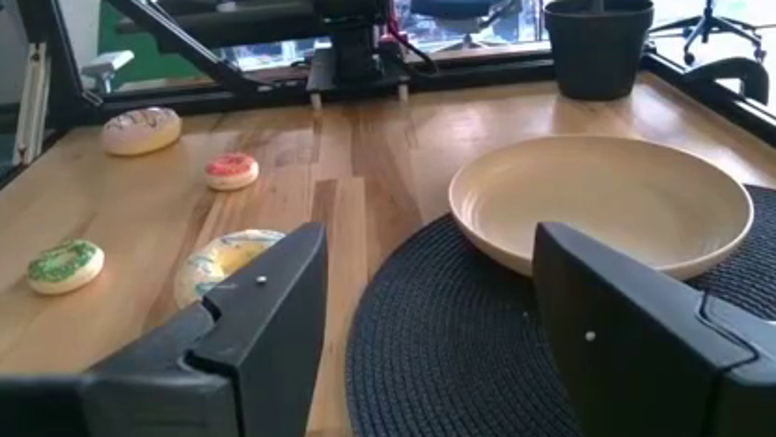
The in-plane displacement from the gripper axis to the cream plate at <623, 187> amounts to 171 mm right and 140 mm down.
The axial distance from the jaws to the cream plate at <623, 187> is 324 mm.
